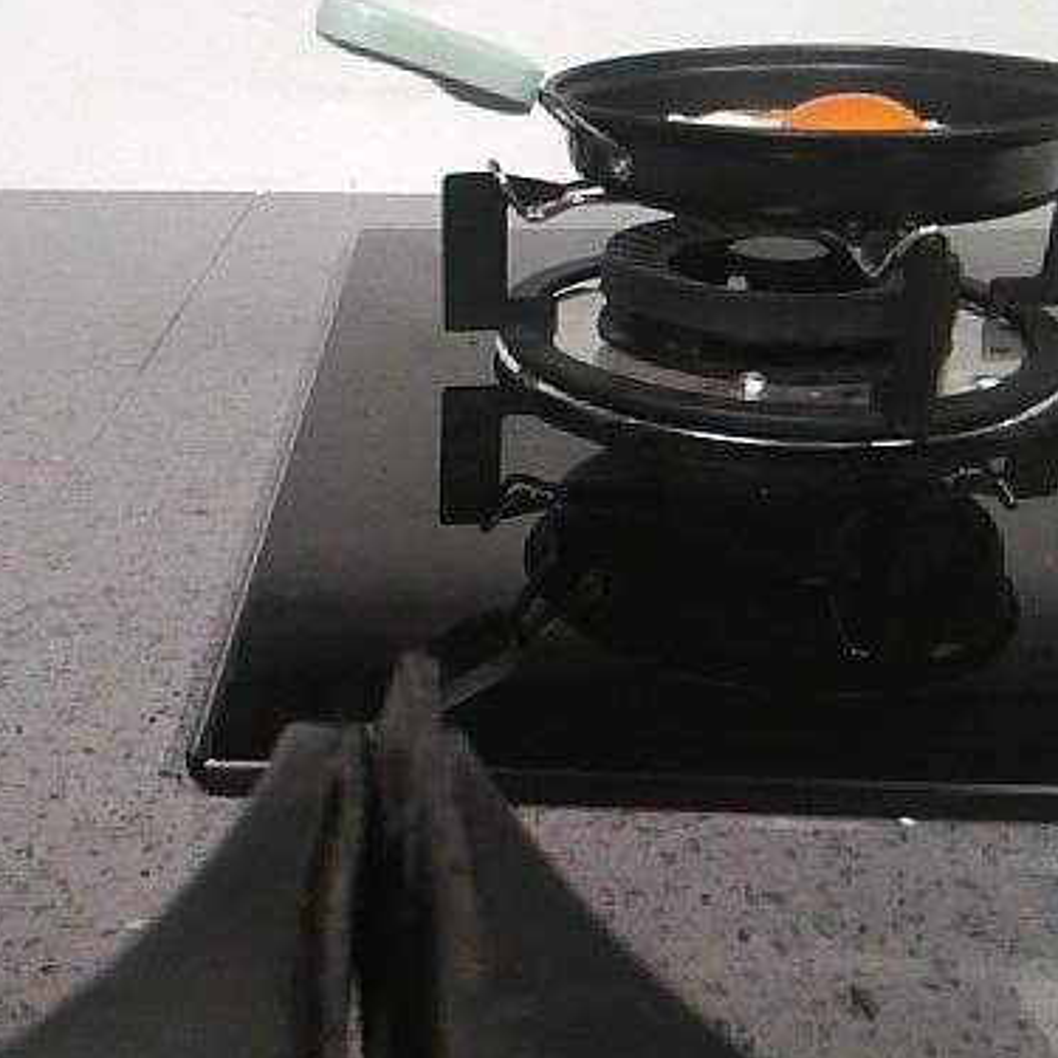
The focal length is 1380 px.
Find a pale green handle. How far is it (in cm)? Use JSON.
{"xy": [472, 66], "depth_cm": 36.1}
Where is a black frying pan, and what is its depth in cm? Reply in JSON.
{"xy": [1011, 148], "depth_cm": 34.2}
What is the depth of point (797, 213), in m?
0.352
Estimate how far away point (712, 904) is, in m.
0.224
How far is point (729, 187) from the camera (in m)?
0.357
